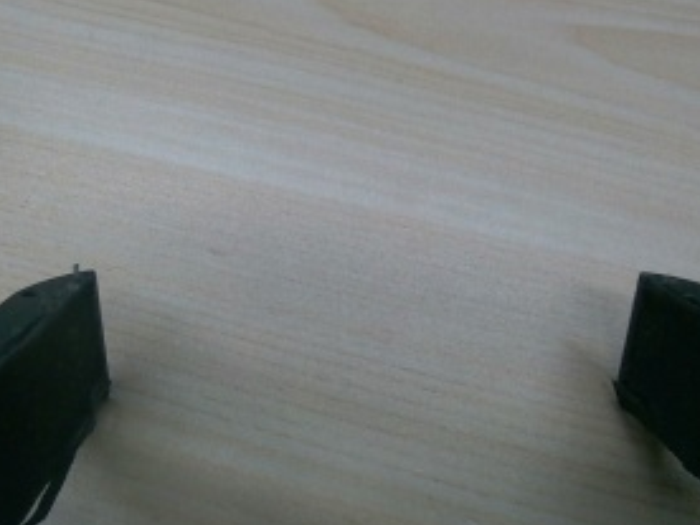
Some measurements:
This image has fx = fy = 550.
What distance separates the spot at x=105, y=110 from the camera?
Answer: 12.5 cm
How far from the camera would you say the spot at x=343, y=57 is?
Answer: 13.6 cm
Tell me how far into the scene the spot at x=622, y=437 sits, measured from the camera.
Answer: 9.8 cm
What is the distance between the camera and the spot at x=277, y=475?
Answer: 9.2 cm
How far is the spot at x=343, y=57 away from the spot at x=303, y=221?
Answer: 4.8 cm
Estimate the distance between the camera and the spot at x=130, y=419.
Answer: 9.4 cm
